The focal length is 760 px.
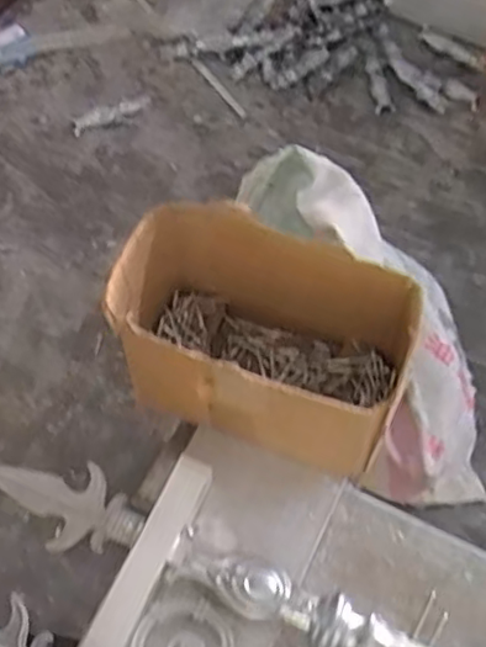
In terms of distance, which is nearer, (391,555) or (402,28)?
(391,555)

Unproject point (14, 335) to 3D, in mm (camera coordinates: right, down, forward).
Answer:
(-460, 28, 1526)

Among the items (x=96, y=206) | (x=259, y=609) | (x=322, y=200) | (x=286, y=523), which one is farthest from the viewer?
(x=96, y=206)

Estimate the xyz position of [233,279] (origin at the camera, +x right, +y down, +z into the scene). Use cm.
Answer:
(-0.9, -3.9, 70.5)

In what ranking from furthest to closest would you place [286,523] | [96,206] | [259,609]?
[96,206], [286,523], [259,609]

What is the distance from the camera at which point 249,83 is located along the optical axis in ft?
6.174

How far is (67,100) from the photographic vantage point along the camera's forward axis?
6.005 feet

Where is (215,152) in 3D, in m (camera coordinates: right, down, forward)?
(-0.061, -0.369, 1.717)

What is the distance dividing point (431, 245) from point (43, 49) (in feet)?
3.575

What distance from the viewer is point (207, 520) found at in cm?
65.9

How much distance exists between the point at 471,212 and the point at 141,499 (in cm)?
118.9

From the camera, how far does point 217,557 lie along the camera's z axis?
0.621 metres

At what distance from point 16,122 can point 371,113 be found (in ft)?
2.677

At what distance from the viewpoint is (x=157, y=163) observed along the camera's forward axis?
1.677 metres

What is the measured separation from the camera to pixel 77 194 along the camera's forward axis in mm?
1721

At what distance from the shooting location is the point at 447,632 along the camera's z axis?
0.677 meters

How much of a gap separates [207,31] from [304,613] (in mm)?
1562

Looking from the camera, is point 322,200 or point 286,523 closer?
point 286,523

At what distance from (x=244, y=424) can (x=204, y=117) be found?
1.220 meters

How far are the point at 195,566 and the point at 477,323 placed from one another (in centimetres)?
106.6

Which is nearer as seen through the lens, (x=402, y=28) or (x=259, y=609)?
(x=259, y=609)

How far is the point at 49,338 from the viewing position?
151.4 cm

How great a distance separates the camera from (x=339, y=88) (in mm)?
1853
